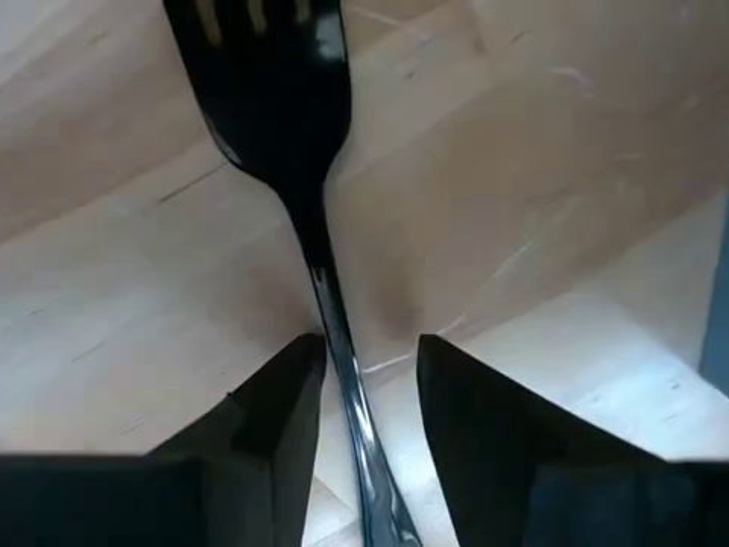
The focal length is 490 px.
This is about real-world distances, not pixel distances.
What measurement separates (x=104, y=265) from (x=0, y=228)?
0.056ft

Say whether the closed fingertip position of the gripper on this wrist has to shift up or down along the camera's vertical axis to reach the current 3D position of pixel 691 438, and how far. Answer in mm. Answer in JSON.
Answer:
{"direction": "down", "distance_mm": 30}

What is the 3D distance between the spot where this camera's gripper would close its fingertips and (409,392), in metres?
0.015

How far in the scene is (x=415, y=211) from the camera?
0.095 m

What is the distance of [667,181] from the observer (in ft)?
0.348

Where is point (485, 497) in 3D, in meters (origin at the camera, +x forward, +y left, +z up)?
(0.074, -0.017, -0.033)

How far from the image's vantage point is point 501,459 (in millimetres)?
68

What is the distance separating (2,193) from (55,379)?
0.126ft

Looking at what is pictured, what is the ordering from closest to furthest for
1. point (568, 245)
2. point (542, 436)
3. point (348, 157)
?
point (542, 436), point (348, 157), point (568, 245)

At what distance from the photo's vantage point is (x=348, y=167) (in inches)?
3.45

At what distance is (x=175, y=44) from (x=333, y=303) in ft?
0.176

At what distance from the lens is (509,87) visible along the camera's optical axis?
0.289 ft

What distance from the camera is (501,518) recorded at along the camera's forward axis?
6.9 cm

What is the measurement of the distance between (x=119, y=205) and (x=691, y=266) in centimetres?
12.3

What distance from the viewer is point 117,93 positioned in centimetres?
7.3

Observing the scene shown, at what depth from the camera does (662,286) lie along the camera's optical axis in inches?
4.73

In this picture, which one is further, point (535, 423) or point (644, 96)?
point (644, 96)

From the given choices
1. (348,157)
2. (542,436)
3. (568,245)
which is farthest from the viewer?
(568,245)

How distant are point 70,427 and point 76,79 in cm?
7.0

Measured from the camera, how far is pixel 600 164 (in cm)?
10.0

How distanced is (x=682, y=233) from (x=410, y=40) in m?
0.076

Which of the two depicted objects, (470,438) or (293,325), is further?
(293,325)

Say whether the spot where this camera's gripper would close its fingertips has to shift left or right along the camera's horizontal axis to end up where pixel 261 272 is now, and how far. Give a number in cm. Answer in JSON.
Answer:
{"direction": "left", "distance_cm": 2.1}

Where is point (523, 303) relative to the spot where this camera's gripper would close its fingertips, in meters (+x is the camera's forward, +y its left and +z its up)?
(0.003, -0.033, 0.012)

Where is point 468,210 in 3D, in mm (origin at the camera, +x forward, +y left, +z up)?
(98, -20, 12)

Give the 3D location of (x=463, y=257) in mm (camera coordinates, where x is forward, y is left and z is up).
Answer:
(103, -20, 3)

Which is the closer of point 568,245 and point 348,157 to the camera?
point 348,157
